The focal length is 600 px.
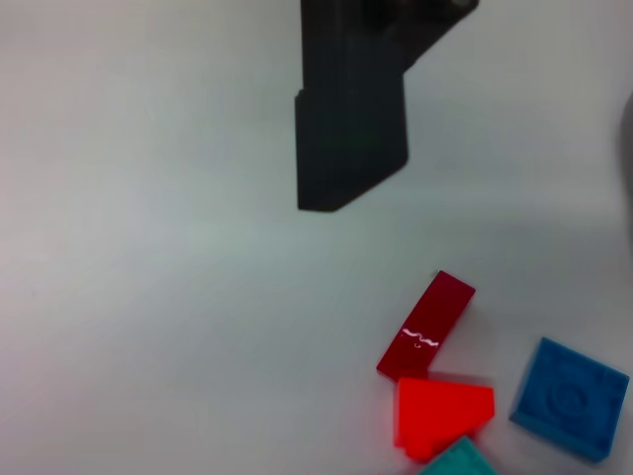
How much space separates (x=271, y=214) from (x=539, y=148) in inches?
5.11

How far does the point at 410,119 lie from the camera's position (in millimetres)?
292

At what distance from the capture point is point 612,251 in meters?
0.251

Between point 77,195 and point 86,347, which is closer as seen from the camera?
point 86,347

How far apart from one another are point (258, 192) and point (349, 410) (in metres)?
0.104

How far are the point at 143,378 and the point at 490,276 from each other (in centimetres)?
13.8

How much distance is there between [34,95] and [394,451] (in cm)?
23.4

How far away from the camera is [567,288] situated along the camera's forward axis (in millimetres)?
240

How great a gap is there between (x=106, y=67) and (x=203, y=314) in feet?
0.499

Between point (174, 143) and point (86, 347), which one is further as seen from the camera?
point (174, 143)

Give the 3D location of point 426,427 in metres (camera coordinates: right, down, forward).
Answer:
(0.033, 0.059, 0.193)

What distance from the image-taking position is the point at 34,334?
0.731ft

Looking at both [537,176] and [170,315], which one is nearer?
[170,315]

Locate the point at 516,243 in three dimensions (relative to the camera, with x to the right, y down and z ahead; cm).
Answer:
(8.1, 0.1, 25.2)

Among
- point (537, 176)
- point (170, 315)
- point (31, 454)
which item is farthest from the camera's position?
point (537, 176)

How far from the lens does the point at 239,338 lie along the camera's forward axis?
8.82 inches

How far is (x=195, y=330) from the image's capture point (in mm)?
226

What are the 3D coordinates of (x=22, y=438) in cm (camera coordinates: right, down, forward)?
(-10.0, 6.6, 20.2)

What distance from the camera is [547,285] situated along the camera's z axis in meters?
0.241

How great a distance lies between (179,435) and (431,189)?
5.75 inches

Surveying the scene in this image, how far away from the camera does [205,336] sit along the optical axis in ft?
0.736

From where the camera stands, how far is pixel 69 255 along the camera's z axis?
0.243 metres

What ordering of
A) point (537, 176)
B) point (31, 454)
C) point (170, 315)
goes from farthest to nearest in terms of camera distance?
point (537, 176) > point (170, 315) > point (31, 454)
